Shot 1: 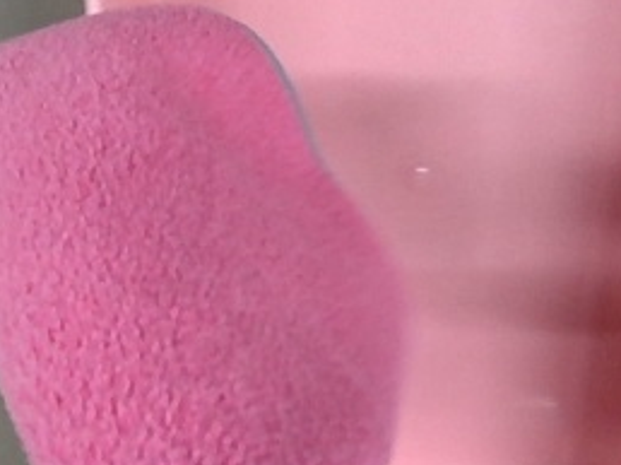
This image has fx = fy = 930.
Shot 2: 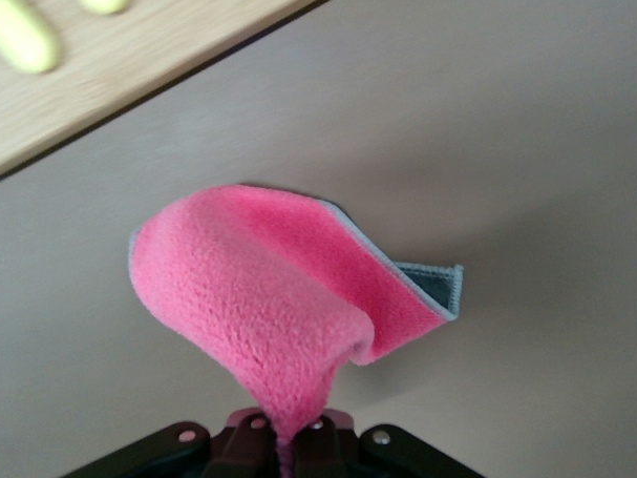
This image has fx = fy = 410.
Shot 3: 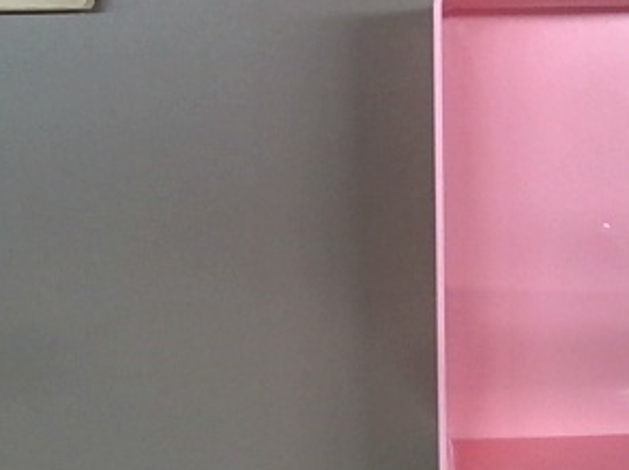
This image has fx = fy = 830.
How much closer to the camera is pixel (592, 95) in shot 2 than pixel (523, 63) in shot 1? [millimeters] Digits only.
192
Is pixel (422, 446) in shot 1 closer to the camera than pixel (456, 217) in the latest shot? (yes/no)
yes
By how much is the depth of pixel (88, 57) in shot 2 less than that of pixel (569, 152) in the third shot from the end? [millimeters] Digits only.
202
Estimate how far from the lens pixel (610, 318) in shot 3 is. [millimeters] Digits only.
561
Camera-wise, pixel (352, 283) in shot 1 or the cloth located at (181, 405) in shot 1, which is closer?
cloth located at (181, 405) in shot 1
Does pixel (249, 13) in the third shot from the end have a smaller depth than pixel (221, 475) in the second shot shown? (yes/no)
no
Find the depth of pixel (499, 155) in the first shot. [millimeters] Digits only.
407
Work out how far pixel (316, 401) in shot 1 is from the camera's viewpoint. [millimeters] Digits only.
132
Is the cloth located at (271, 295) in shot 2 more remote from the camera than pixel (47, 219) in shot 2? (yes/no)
no
